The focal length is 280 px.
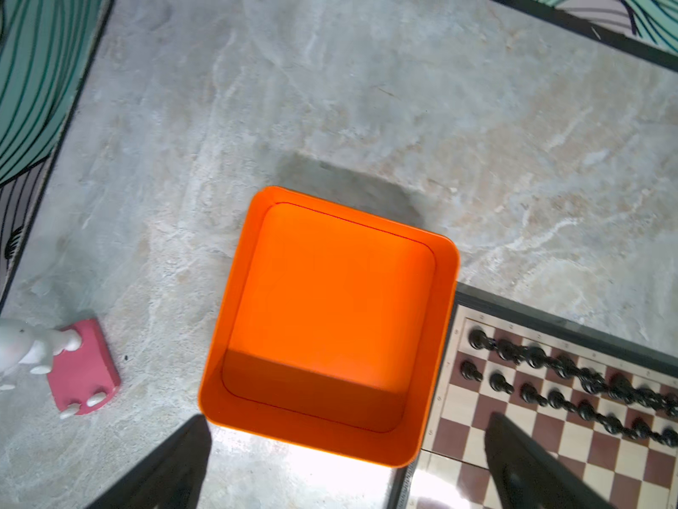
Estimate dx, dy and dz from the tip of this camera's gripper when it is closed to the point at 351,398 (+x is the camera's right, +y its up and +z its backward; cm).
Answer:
(1.0, -7.9, -18.6)

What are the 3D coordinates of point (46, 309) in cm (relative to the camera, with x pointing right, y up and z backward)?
(-27.5, -4.8, -27.7)

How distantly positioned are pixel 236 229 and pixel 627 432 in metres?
0.418

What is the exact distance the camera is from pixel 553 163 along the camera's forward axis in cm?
31.3

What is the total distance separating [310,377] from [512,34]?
41.4 centimetres

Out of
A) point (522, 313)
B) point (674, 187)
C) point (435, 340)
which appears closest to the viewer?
point (435, 340)

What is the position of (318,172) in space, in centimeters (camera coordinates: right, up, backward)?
(-2.1, 7.8, -30.0)

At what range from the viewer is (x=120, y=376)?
0.275 m

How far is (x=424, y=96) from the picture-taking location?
1.026 ft

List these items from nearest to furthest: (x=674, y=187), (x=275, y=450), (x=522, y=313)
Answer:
(x=275, y=450) → (x=522, y=313) → (x=674, y=187)

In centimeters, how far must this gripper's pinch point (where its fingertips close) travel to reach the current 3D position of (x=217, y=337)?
17.2

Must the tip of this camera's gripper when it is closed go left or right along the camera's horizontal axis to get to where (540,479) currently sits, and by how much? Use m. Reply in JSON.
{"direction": "right", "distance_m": 0.046}

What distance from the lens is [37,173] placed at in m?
0.328

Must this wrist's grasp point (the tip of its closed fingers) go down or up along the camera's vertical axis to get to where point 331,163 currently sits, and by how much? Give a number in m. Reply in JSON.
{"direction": "up", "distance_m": 0.141}

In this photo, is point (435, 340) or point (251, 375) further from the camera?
point (251, 375)

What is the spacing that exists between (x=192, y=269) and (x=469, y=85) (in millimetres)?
345

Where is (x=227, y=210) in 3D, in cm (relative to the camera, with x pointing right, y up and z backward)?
(-11.1, 4.1, -29.3)

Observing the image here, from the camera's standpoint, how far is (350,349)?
283mm

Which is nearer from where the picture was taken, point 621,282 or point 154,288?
point 154,288

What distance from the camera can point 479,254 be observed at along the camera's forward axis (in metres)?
0.301

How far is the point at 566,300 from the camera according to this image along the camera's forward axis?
301 mm

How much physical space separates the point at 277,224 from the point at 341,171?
84mm

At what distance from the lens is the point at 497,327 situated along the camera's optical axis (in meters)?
0.279

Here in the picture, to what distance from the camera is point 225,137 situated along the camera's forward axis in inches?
11.76

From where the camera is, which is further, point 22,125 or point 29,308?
point 22,125

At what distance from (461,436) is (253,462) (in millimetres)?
202

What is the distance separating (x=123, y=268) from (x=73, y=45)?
229 mm
